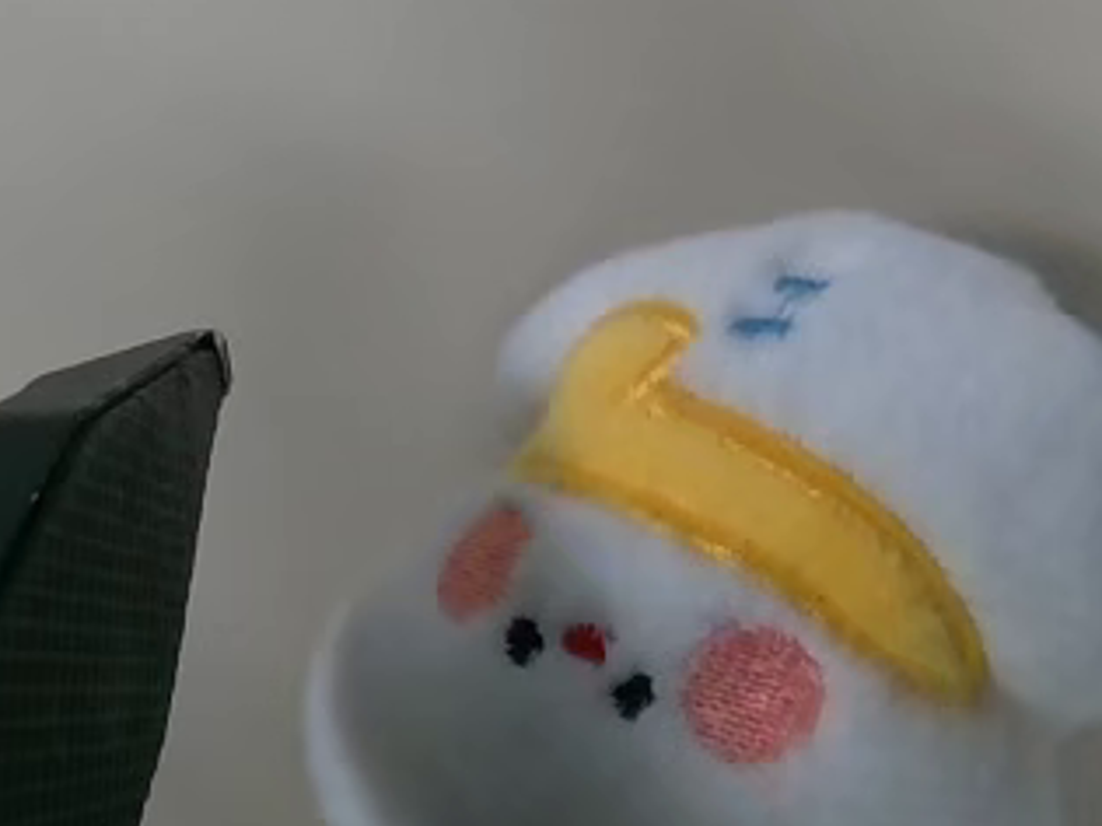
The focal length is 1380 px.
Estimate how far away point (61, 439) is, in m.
0.077
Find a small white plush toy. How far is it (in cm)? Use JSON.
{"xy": [683, 750], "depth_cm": 9.6}
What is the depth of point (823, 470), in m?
0.101
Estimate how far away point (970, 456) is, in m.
0.100
